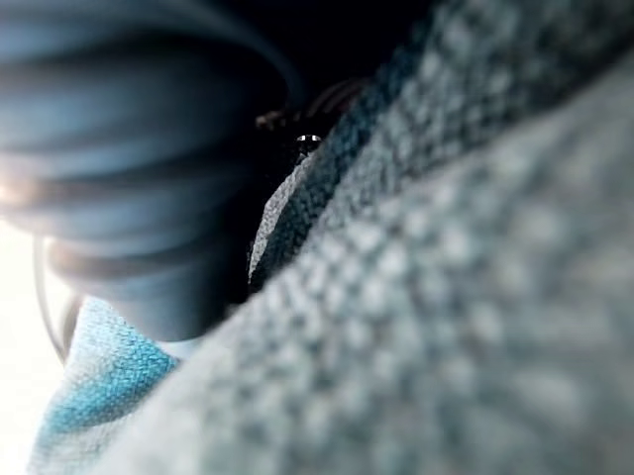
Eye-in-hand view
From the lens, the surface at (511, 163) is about 5 centimeters away.
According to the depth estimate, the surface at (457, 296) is 7 centimeters from the camera.
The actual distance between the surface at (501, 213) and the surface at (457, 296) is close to 2 centimeters.
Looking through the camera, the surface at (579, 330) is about 5 centimeters away.
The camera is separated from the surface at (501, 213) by 7 centimeters.
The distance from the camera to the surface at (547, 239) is 6 centimeters.
